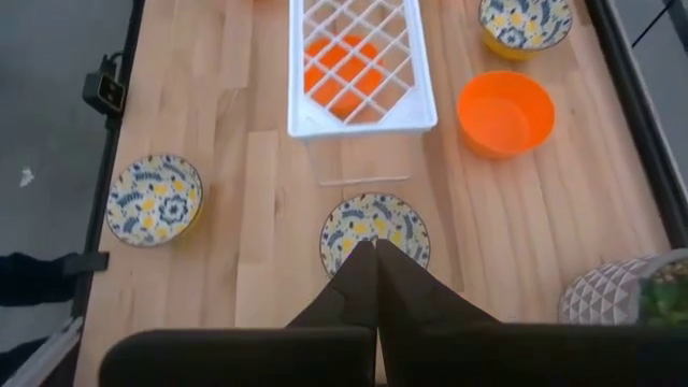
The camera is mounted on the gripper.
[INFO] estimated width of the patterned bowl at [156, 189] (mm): 120
